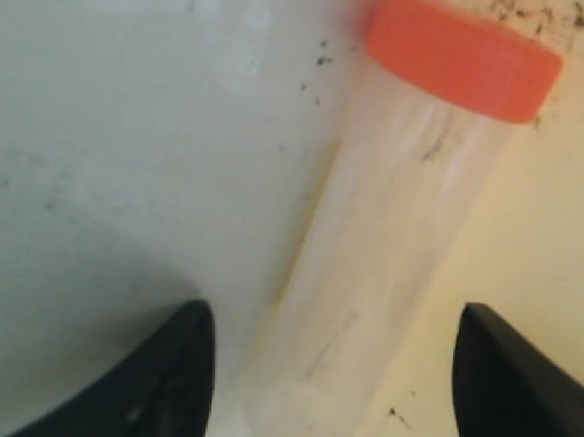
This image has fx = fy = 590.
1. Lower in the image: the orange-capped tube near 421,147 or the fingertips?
the fingertips
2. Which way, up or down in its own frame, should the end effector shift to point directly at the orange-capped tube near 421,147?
up
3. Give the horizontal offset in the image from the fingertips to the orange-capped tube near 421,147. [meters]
0.018 m to the right
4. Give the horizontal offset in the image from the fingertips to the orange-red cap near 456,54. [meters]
0.019 m to the right
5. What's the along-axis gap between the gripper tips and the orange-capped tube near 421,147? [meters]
0.021 m
